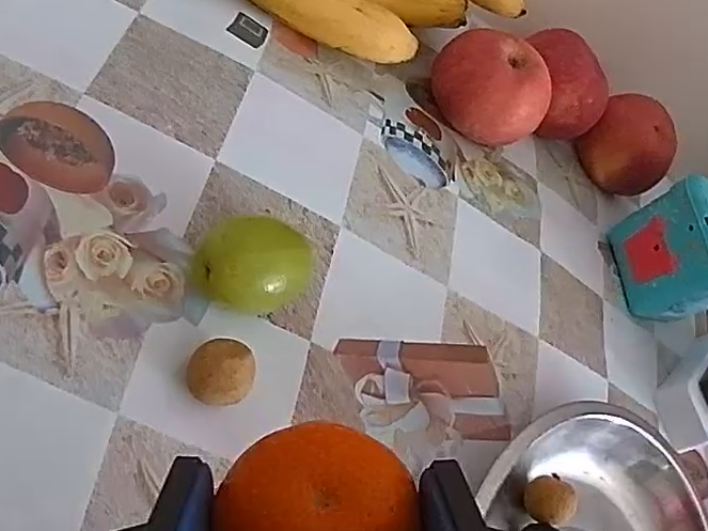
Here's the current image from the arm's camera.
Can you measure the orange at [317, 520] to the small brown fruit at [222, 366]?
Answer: approx. 13.0 cm
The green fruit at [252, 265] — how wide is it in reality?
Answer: approx. 4.5 cm
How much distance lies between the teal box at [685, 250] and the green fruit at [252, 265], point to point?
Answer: approx. 29.9 cm
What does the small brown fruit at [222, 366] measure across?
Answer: approx. 2.5 cm
